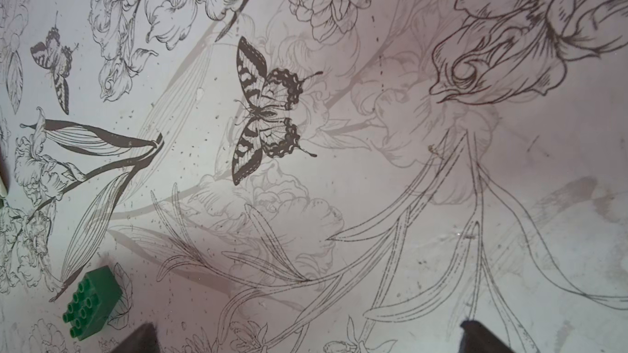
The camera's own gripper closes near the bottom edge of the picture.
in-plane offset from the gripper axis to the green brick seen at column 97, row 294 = left: 19 cm, down: 13 cm
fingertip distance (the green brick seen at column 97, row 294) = 27 cm
